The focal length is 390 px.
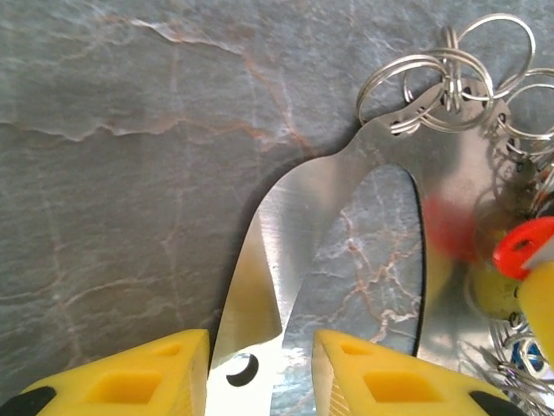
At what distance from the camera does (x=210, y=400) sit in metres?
0.097

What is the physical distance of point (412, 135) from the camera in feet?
0.376

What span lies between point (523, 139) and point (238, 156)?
0.349 ft

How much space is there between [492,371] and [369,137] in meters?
0.106

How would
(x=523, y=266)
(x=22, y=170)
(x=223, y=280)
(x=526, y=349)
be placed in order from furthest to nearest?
1. (x=526, y=349)
2. (x=523, y=266)
3. (x=223, y=280)
4. (x=22, y=170)

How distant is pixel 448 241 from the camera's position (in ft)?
0.422

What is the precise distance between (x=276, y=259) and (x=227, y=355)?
0.027 m

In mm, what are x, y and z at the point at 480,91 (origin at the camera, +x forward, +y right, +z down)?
(125, 64, -37)

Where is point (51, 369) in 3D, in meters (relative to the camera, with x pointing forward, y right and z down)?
(0.078, -0.047, 0.033)

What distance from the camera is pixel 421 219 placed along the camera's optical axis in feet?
0.399

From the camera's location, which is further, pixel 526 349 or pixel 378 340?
pixel 526 349

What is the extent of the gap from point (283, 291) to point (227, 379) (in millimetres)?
26

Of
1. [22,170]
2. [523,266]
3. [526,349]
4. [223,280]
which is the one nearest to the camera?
[22,170]

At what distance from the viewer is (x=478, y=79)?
12.3cm

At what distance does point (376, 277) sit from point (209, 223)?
0.055 metres

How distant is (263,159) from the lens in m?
0.094

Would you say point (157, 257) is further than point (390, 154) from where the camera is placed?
No

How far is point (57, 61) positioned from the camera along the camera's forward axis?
2.77 inches

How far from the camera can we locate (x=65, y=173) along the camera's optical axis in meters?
0.074

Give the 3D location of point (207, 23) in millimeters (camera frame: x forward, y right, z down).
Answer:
(82, -15, -39)

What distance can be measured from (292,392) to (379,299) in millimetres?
37

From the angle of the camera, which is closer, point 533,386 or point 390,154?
point 390,154

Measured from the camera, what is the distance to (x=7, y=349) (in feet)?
0.243
